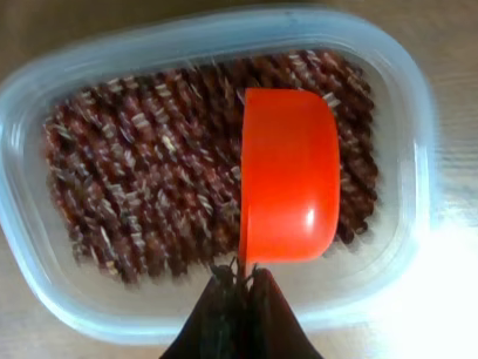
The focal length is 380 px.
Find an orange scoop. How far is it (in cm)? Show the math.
Position in the image: (289, 135)
Endpoints: (288, 261), (292, 90)
Apparent size = √((292 - 288)² + (261 - 90)²) = 171 px
True size ≈ 4.9 cm
Depth = focal length · true size / apparent size = 380 · 4.9 / 171 = 10.9 cm
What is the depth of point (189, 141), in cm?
16.0
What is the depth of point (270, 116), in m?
0.106
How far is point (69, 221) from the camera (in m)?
0.162
